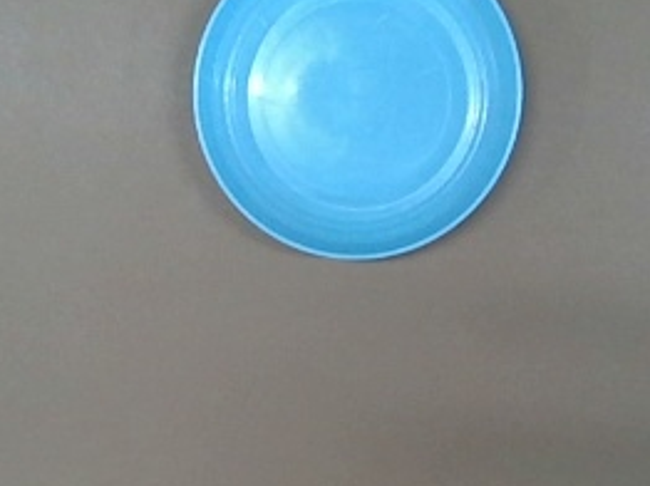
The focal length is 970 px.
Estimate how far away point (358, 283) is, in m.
0.627
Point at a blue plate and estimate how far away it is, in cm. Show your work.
Position in the image: (360, 78)
Opposite edges: (197, 92), (519, 92)
Apparent span = 519 - 197 = 322 px
Physical span ≈ 19.6 cm
Depth = focal length · physical span / apparent span = 970 · 19.6 / 322 = 59.0 cm
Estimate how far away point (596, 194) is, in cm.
61.4
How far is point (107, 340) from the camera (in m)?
0.638
